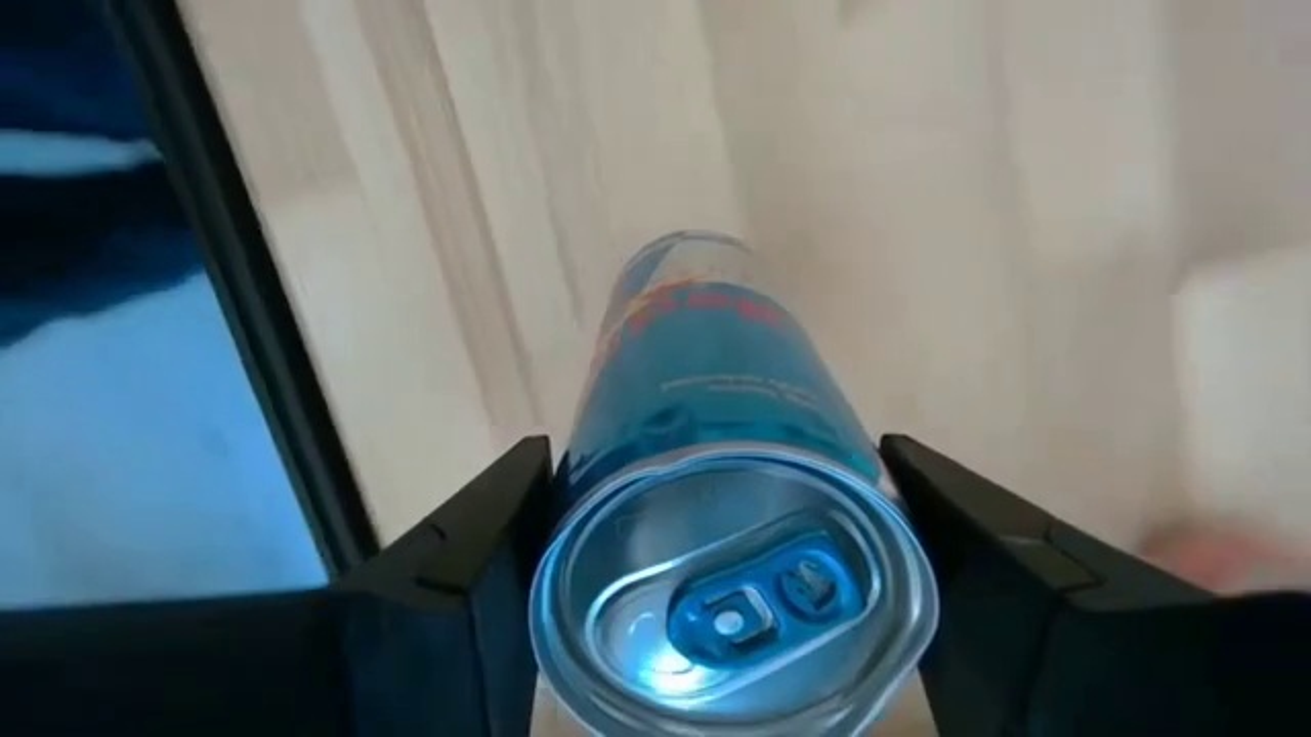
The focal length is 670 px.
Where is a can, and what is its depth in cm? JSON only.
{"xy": [734, 596], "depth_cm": 8.2}
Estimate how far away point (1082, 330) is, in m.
0.240
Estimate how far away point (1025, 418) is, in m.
0.250
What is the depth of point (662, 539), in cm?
8.0
